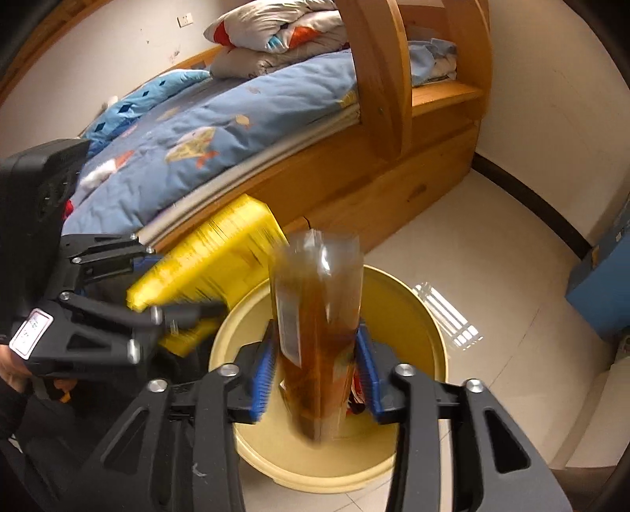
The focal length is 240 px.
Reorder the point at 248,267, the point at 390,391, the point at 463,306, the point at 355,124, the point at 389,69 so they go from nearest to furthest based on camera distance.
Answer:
the point at 390,391 < the point at 248,267 < the point at 389,69 < the point at 355,124 < the point at 463,306

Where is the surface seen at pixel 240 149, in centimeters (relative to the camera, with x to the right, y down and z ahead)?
(-10.7, -16.9, 31.4)

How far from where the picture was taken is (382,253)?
630 millimetres

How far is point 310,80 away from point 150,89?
1.10 metres

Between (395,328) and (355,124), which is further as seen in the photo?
(355,124)

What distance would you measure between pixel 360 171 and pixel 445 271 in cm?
34.7

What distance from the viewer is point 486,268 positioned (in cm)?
54.2

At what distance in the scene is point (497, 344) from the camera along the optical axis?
43.2 centimetres

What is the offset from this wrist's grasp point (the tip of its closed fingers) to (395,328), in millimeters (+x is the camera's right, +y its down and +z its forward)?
(114, 53, 193)

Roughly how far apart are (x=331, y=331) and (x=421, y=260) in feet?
1.91

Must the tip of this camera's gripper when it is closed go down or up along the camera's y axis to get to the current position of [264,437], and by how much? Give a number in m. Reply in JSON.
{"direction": "down", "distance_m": 0.195}

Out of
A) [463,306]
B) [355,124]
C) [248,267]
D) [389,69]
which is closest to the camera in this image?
[248,267]

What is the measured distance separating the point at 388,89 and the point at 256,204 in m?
0.30

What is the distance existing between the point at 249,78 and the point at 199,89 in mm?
471

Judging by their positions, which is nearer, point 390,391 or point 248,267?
point 390,391

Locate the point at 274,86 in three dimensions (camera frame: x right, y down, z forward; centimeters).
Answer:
(-8.3, -38.0, 40.7)

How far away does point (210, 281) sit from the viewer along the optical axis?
0.471ft

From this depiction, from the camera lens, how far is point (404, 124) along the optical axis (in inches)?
12.27

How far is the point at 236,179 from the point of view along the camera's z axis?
0.33m

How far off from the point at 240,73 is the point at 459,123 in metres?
0.68

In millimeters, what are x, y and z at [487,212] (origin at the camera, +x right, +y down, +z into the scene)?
(574, -172, 634)

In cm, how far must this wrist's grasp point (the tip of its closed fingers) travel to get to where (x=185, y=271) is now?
8.5

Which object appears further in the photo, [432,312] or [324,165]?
[432,312]

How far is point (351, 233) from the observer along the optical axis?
522 mm

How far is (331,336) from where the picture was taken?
0.281ft

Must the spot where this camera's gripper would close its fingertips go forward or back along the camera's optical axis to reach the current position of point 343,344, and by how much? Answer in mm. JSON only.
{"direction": "back", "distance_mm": 40}

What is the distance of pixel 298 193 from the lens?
1.271 ft
